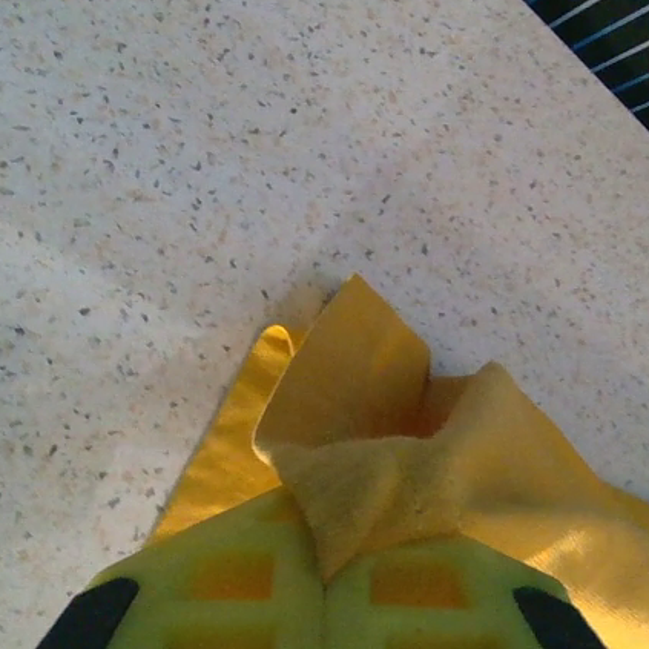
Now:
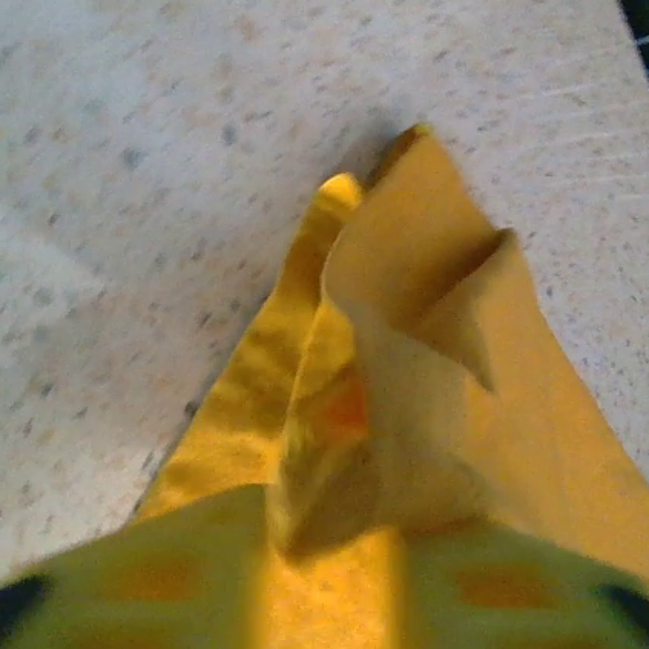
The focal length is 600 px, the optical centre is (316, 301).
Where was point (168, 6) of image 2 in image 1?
out of view
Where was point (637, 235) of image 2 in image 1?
[547, 170]
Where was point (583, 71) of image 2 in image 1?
[427, 22]
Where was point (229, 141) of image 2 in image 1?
out of view
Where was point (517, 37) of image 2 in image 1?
[324, 12]
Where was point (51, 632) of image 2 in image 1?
on the gripper
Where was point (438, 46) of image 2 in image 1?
[218, 47]
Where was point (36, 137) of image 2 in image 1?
out of view
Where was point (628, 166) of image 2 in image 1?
[516, 102]
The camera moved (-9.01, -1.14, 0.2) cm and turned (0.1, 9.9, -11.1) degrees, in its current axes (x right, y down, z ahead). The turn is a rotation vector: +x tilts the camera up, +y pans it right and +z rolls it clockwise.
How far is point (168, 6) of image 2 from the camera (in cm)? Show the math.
Match in image 1: out of view, so can't triangulate
Estimated depth: about 13.4 cm
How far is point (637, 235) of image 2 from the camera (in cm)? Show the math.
Match in image 1: (547, 170)
Lens distortion: small
Without the rotation = (547, 170) rotated by (-0.1, -9.9, 11.1) degrees = (454, 213)
Parallax in x = 454 - 637 = -183 px
Pixels from centre = 454 - 316 = 138 px
Depth = (focal length * move right - pixels from centre * move ahead) / parallax = (600 * (-9.01) - 138 * 0.2) / (-183) = (-5406 - 27.6) / (-183) = -5433.6 / (-183) = 29.7 cm
